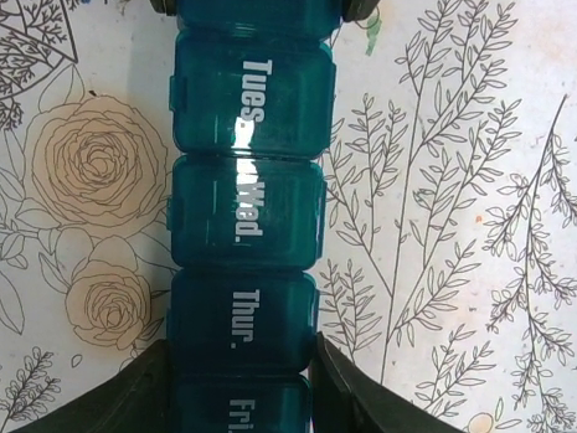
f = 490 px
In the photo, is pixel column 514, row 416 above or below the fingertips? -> below
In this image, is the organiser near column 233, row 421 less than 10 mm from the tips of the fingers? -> no
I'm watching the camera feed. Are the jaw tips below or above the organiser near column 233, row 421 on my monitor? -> above
